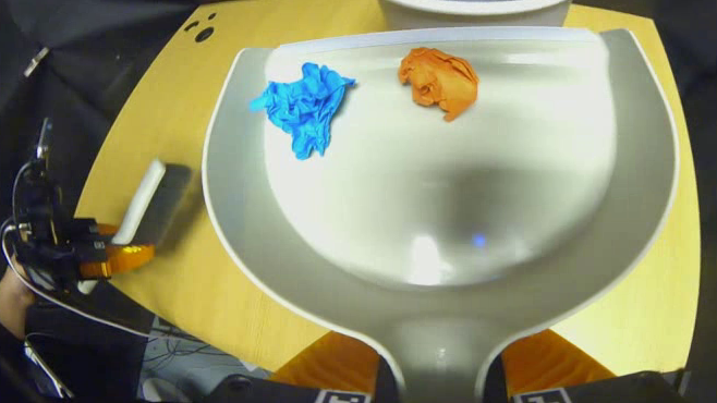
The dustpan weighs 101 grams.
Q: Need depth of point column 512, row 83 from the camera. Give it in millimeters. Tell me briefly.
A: About 137 millimeters from the camera.
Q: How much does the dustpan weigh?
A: 101 grams
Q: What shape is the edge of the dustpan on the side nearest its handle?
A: Rounded, like a curved U
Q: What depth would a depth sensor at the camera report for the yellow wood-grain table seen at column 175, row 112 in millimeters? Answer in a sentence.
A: I'd estimate 581 millimeters.
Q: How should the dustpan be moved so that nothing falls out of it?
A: Keep it level and move it slowly and smoothly.
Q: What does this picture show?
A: A robot's gripper holds a grey dustpan with two crumpled wads in it over a yellow wooden table, while another gripper holds a brush at the left.
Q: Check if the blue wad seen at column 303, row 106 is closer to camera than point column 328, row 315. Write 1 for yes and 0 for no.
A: 0
